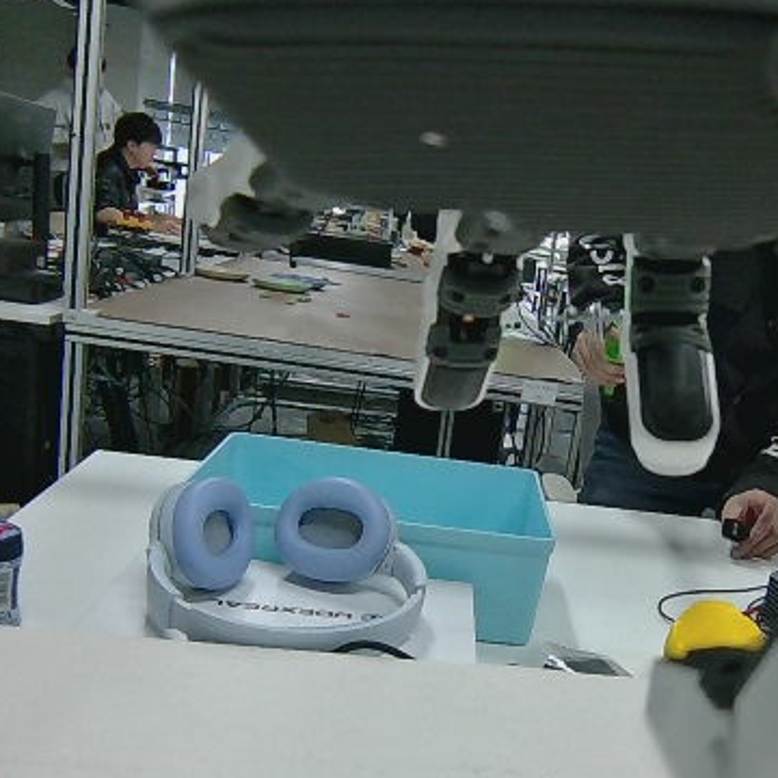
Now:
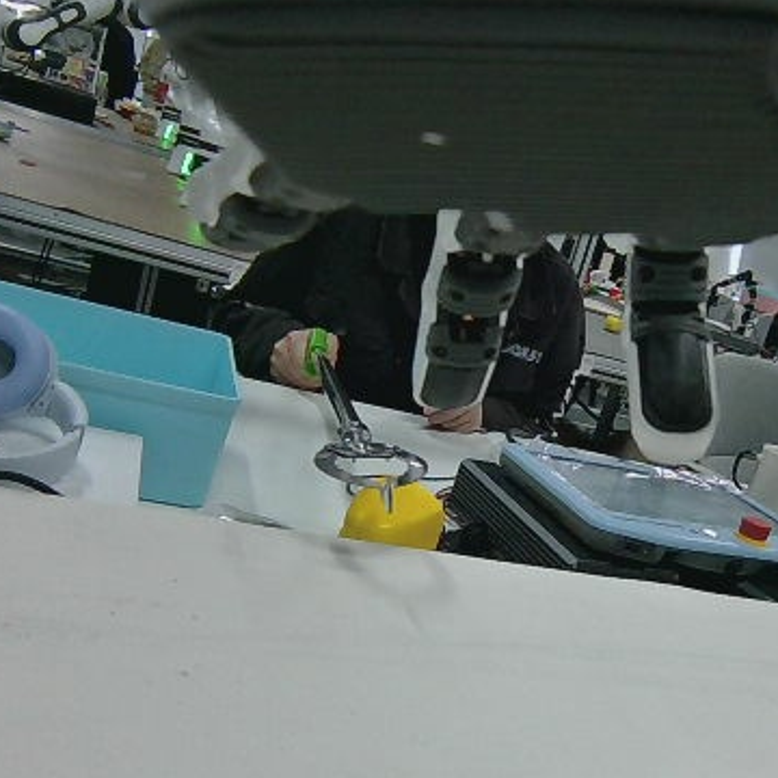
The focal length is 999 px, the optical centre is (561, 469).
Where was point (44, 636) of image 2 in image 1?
out of view
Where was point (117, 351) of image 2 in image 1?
[440, 498]
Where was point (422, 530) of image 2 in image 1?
hidden
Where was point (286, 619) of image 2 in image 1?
out of view
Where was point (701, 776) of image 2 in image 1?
out of view
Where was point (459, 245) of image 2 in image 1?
on the gripper
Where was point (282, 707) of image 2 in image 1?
out of view
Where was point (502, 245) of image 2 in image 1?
on the gripper
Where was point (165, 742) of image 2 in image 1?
out of view
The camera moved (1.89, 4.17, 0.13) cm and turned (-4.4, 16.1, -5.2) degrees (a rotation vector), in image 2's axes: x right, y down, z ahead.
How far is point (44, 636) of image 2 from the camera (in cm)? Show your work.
In image 1: out of view, so can't triangulate
Estimated depth ≈ 44.7 cm
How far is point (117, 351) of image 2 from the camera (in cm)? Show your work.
In image 1: (440, 498)
Lens distortion: small
With the camera's turn undone = (440, 498) rotated by (4.4, -16.1, 5.2) degrees = (138, 395)
Parallax in y = 395 − 351 = 44 px
Pixels from centre = 395 − 469 = -74 px
Depth = (focal length × move down − pixels from centre × move ahead) / parallax = (999 × 4.17 − (-74) × 0.13) / 44 = (4165.83 − (-9.62)) / 44 = 4175.45 / 44 = 94.9 cm
